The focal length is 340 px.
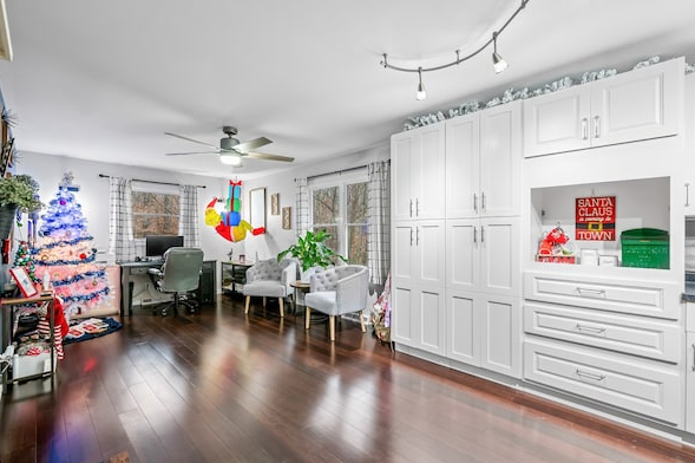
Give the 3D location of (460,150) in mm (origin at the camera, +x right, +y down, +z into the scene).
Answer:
(1045, -749, 3108)

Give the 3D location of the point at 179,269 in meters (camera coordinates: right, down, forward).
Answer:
(-2.62, 0.60, 5.21)

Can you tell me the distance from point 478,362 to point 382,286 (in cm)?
176

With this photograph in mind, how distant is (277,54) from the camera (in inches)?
91.0

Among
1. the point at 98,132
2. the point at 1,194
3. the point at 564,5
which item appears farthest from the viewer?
the point at 98,132

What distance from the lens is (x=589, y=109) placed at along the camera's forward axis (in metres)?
2.44

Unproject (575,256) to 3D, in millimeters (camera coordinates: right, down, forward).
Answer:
(1896, 211, 2817)

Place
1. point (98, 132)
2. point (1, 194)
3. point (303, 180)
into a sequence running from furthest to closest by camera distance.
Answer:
point (303, 180) → point (98, 132) → point (1, 194)

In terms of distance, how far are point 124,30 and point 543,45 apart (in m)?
2.63

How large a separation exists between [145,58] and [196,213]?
4.56 m

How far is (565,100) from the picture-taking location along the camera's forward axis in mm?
2544

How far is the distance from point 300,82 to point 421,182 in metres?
1.51

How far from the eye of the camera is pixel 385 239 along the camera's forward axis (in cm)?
447

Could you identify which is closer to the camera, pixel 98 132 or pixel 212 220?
pixel 98 132

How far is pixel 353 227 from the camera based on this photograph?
5.20m

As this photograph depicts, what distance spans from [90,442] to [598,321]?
11.4 ft

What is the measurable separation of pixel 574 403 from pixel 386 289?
6.78 ft

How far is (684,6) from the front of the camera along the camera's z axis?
71.8 inches

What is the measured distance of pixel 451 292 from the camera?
3178 mm

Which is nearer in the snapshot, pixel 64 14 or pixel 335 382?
pixel 64 14

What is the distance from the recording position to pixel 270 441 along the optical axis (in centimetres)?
209

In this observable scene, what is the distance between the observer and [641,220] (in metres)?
2.57
